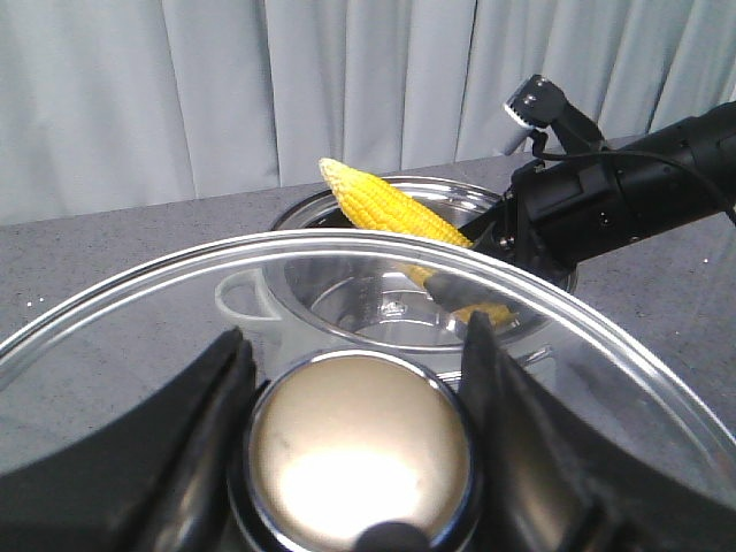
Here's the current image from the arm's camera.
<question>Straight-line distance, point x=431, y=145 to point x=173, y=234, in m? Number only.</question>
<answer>0.399</answer>
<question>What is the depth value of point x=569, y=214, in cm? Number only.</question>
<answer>33.3</answer>
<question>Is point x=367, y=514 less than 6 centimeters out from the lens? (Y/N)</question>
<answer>N.</answer>
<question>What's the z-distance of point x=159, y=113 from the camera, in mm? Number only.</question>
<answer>686</answer>
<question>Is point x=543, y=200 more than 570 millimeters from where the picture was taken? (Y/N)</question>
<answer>N.</answer>
